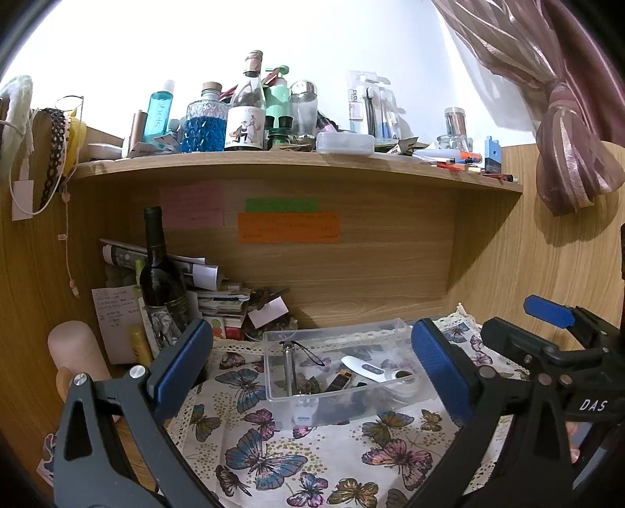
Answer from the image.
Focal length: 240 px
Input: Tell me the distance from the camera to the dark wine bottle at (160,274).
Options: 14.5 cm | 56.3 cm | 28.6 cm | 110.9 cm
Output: 28.6 cm
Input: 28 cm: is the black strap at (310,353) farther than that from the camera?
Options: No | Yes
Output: Yes
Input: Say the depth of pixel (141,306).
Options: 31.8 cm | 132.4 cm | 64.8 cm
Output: 31.8 cm
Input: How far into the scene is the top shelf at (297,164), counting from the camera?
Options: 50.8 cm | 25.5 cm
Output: 25.5 cm
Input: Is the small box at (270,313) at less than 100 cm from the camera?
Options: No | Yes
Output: Yes
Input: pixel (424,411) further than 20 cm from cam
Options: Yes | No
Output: Yes
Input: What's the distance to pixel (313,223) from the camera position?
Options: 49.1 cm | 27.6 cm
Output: 49.1 cm
